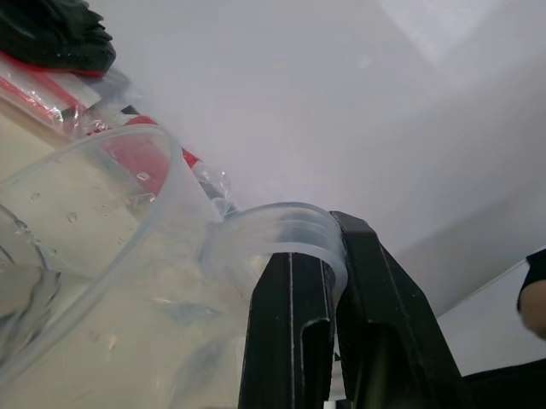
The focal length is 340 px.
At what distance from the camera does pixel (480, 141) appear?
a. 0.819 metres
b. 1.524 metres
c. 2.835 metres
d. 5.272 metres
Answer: a. 0.819 metres
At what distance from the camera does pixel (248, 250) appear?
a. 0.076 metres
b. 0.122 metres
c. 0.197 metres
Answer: a. 0.076 metres
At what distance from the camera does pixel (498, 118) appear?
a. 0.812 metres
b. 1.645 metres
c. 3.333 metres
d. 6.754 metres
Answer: a. 0.812 metres
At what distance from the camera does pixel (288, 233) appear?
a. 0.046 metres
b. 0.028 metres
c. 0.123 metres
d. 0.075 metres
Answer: d. 0.075 metres
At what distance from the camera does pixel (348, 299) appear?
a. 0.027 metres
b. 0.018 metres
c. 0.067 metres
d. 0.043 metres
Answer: c. 0.067 metres
